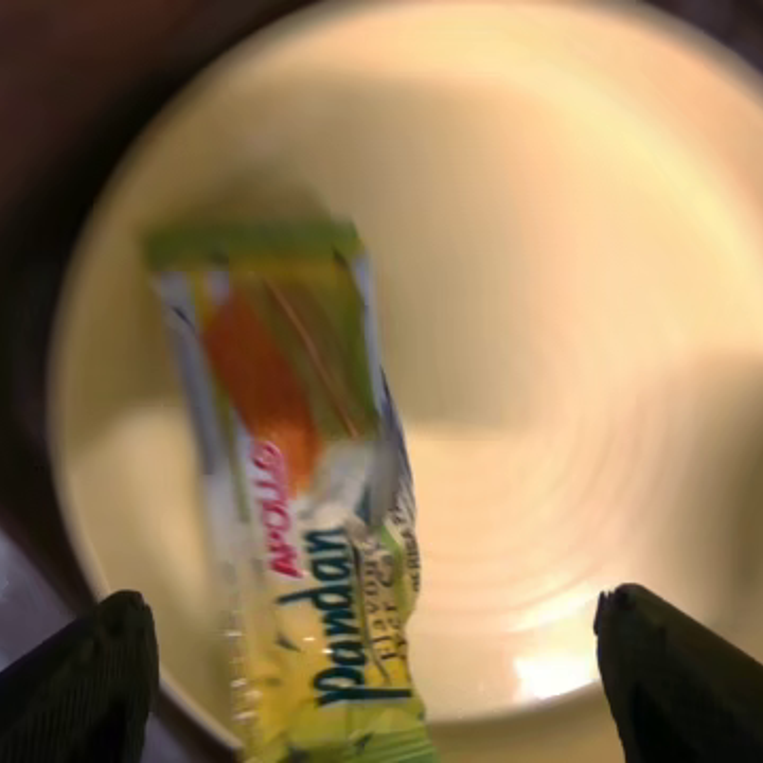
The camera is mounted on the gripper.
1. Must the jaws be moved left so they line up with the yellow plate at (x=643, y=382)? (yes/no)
no
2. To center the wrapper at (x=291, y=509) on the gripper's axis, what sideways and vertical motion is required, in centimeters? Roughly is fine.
left 2; down 3
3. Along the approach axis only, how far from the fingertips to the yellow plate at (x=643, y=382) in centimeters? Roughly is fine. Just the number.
8
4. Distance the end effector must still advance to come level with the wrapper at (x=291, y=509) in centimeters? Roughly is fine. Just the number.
6
